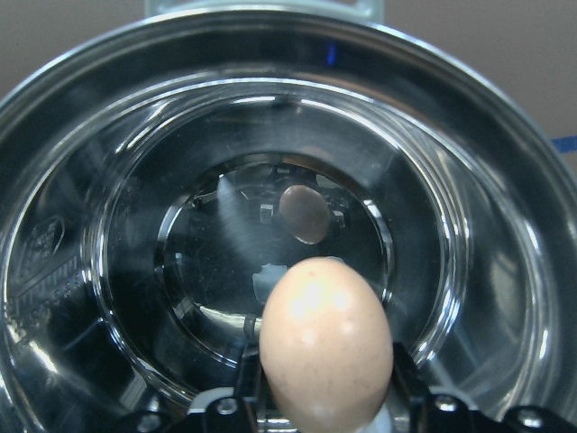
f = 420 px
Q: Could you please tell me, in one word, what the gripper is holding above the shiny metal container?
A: Egg
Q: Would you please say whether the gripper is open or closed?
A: Closed around an object
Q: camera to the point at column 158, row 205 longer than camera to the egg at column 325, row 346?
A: Yes
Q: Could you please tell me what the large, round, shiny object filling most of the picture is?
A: It is a shiny metal bowl or pot.
